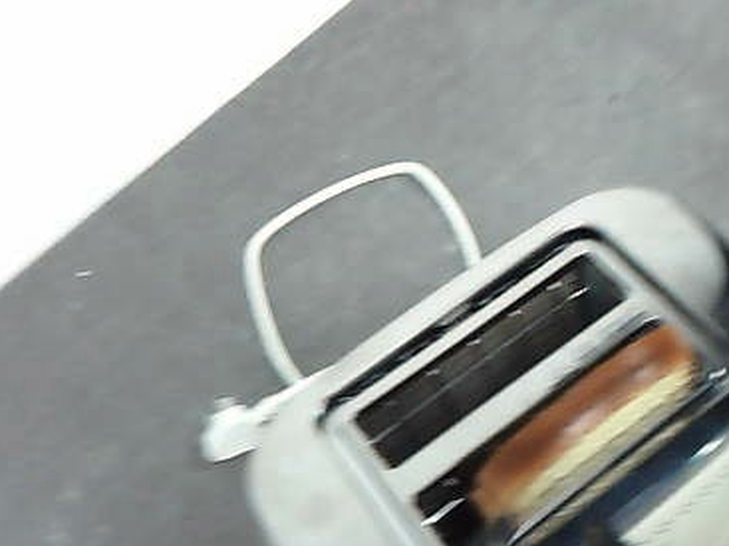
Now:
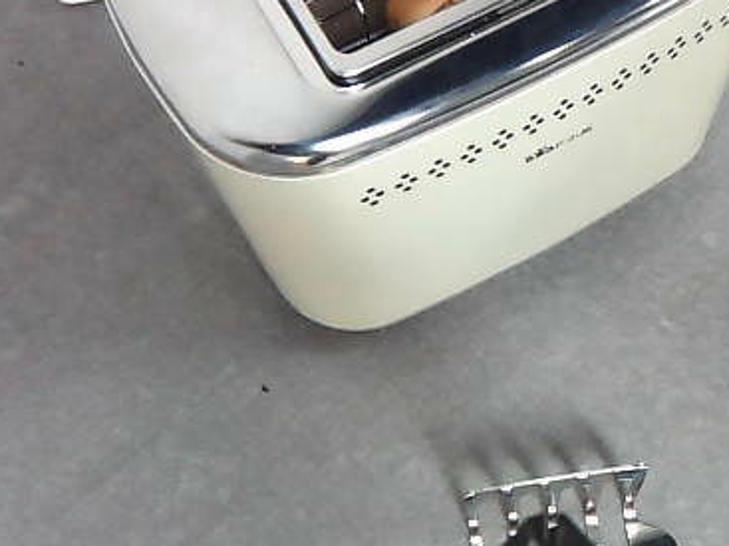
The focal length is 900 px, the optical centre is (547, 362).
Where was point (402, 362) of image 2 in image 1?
out of view
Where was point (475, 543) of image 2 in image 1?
out of view
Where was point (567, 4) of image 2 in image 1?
[628, 477]
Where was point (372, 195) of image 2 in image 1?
out of view
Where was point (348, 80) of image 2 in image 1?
out of view
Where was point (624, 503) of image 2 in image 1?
out of view
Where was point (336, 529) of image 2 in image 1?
out of view
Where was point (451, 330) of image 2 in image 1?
out of view
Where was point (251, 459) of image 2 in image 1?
out of view
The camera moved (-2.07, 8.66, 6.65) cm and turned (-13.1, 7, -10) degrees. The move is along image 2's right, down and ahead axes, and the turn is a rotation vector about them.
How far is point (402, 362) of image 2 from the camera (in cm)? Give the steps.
Match in image 1: out of view, so can't triangulate
Estimated depth ≈ 46.3 cm
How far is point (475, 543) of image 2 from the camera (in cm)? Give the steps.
Match in image 1: out of view, so can't triangulate
Estimated depth ≈ 43.6 cm
